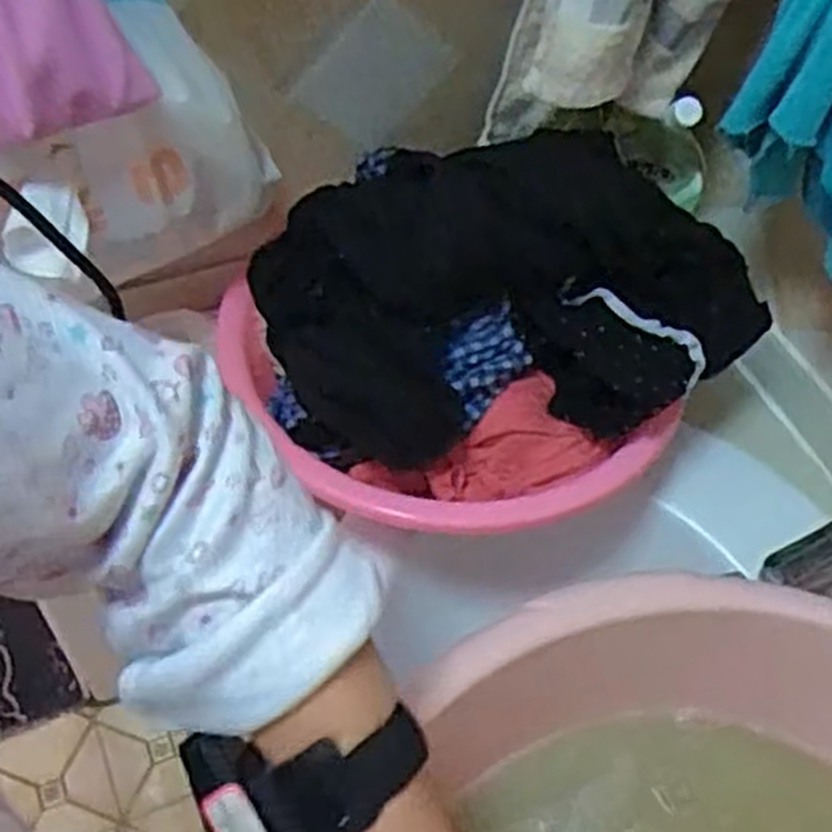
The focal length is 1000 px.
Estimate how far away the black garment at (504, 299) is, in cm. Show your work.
Edges: (265, 342), (749, 269)
Real span ≈ 33.8 cm
Apparent span = √((749 - 265)² + (342 - 269)²) = 489 px
Depth = focal length · real span / apparent span = 1000 · 33.8 / 489 = 69.1 cm
